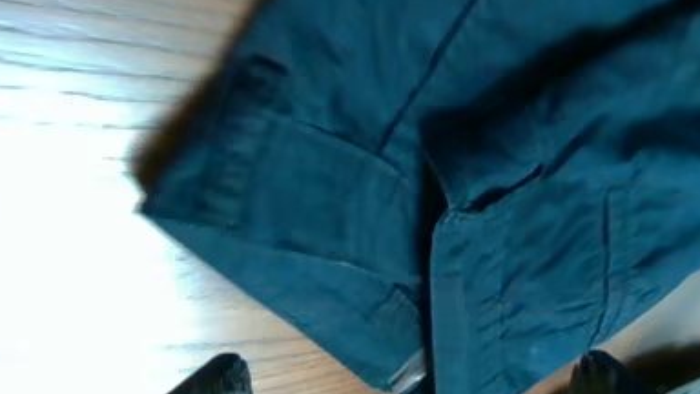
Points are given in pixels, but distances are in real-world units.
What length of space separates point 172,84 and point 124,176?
32 mm

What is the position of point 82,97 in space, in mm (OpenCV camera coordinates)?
(-72, -27, 167)

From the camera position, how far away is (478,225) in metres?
0.238

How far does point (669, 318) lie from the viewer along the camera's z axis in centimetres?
44.9

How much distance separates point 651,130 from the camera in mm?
253

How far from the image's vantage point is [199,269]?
216 millimetres

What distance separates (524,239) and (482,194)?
0.156 ft

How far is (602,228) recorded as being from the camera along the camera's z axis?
0.268 m

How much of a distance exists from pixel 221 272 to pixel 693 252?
24.0 centimetres

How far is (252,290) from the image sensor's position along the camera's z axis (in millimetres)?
221

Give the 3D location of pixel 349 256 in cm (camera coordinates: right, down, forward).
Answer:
(0.0, 2.2, 22.6)

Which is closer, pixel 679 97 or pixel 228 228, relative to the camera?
pixel 228 228

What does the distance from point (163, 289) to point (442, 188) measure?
0.351 ft

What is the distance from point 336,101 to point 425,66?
0.111ft

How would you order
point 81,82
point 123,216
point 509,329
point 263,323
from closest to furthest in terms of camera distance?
point 81,82
point 123,216
point 263,323
point 509,329

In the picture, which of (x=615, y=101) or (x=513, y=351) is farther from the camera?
(x=513, y=351)

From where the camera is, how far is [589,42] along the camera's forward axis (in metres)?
0.229

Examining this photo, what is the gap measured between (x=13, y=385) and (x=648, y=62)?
10.36 inches

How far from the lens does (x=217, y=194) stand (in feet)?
0.618

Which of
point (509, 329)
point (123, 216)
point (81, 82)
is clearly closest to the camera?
point (81, 82)

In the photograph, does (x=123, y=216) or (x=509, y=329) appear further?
(x=509, y=329)

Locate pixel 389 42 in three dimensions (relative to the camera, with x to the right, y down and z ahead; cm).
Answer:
(1.3, -5.0, 19.2)

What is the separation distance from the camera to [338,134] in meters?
0.203
